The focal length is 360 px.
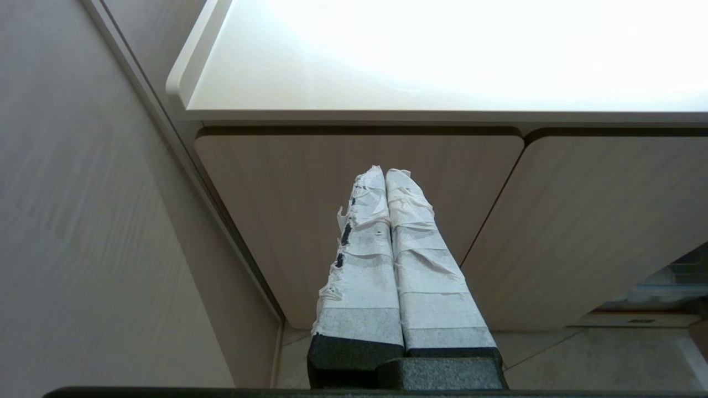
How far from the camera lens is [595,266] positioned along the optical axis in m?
0.72

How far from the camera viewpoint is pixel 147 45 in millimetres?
429

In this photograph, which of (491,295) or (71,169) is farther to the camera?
(491,295)

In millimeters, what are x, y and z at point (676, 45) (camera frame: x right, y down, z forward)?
(432, -213, 476)

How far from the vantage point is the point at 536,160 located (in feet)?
1.52

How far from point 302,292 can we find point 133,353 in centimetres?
47.2

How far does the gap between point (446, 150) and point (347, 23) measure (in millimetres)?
229

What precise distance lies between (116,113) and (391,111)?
0.30 m

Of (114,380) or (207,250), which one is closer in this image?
(114,380)

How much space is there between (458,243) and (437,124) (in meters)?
0.29

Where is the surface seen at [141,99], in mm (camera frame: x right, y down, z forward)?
(-254, -125, 426)

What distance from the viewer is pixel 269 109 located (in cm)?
40.0

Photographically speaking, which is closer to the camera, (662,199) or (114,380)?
(114,380)

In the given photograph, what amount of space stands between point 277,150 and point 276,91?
0.07 meters

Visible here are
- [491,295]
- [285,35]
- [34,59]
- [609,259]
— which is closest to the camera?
[34,59]

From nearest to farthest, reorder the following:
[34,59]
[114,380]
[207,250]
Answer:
[34,59], [114,380], [207,250]

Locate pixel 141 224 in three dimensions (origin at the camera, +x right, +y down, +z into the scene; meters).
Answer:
(-0.256, 0.025, 0.428)

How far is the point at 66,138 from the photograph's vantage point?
320 millimetres

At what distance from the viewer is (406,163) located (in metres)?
0.47

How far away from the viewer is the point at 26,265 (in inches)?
11.21

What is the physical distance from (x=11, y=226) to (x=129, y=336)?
0.626ft

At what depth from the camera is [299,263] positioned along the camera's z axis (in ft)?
2.39

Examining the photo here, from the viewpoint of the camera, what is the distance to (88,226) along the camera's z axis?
1.139ft
